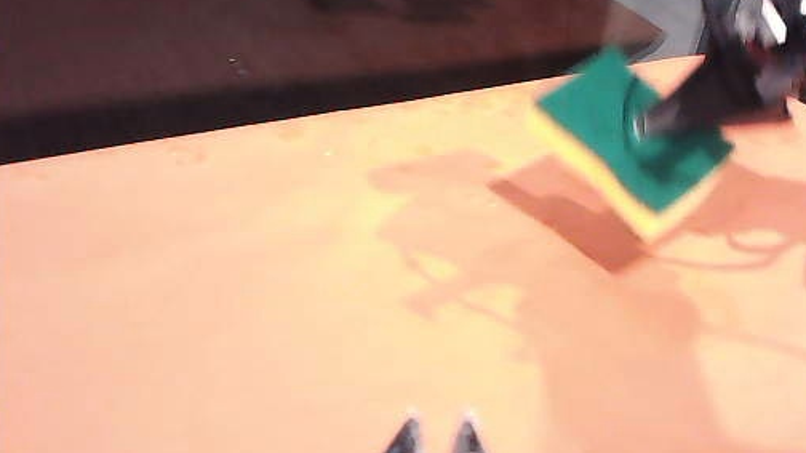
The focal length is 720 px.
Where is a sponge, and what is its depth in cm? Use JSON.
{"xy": [650, 178], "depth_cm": 39.7}
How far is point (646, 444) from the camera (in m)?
0.32
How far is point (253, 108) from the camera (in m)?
0.53
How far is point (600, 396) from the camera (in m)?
0.34
